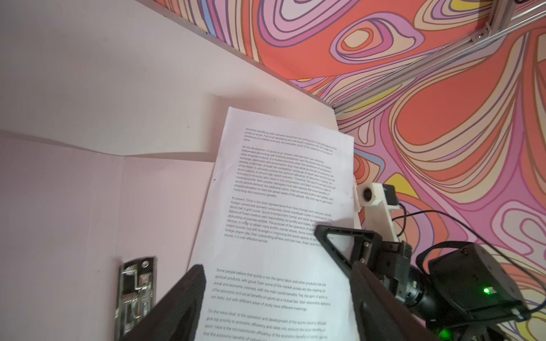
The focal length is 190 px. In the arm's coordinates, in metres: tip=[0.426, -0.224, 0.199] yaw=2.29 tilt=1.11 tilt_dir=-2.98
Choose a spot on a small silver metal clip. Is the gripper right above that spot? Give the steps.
Small silver metal clip: at (137, 271)
Where the gripper would land: (150, 265)
Gap right in the picture: about -0.011 m
Gap up in the picture: about -0.005 m
Picture right, in the arm's axes = (cos(yaw), sin(yaw)) = (cos(2.29), sin(2.29)) = (-0.659, 0.752)
Picture up, in the arm's axes = (-sin(yaw), cos(yaw)) = (-0.752, -0.659)
Move = gap right * picture right + gap up * picture up = -0.011 * (-0.659, 0.752) + (-0.005) * (-0.752, -0.659) = (0.011, -0.005) m
New position = tip + move = (0.426, -0.224) + (0.011, -0.005) = (0.437, -0.229) m
Distance to move = sqrt(0.011^2 + (-0.005)^2) = 0.012 m
Lined up (within 0.02 m)? 0.012 < 0.02, so yes
